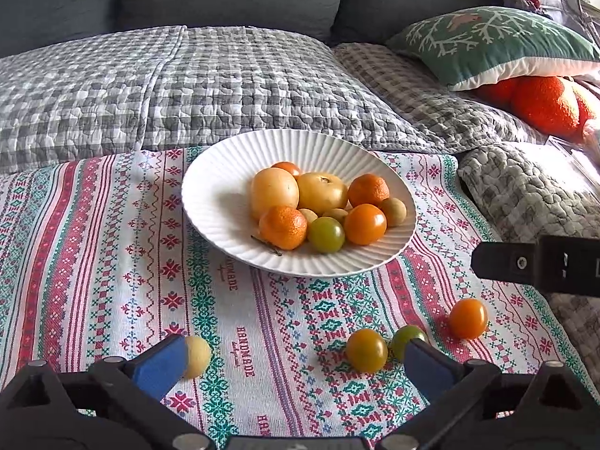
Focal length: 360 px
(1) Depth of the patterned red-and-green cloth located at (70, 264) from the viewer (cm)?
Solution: 25.9 cm
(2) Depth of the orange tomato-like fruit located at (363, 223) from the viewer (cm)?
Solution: 27.9 cm
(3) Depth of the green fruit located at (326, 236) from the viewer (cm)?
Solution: 27.4 cm
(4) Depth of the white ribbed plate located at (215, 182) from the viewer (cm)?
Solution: 32.1 cm
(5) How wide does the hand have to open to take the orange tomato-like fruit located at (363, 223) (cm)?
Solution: 3.6 cm
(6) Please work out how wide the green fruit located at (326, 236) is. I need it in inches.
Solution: 1.1 in
